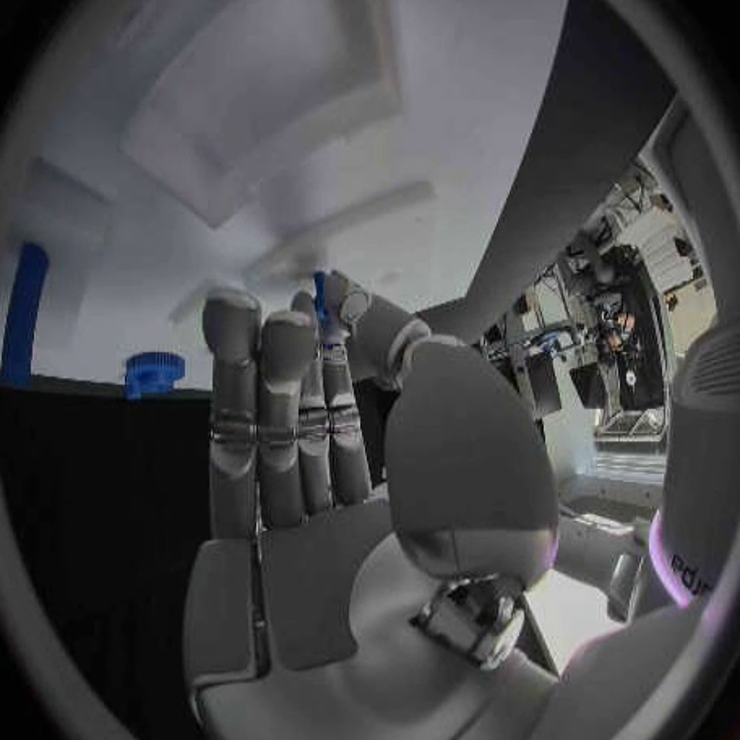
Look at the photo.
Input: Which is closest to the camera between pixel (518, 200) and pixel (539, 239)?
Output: pixel (518, 200)
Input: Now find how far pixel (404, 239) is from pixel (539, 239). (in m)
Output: 0.142 m
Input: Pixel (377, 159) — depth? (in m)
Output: 0.072 m
